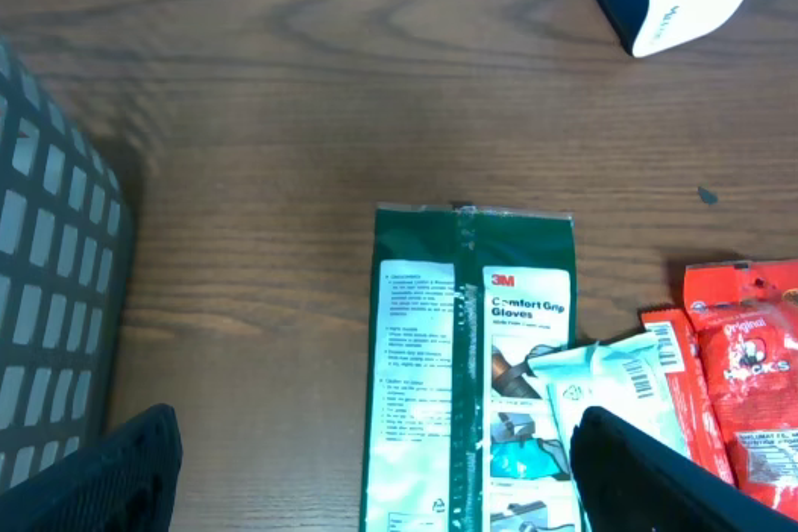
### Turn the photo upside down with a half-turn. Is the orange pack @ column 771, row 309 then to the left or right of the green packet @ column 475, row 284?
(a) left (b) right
(a) left

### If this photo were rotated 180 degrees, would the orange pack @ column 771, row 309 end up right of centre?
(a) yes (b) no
(b) no

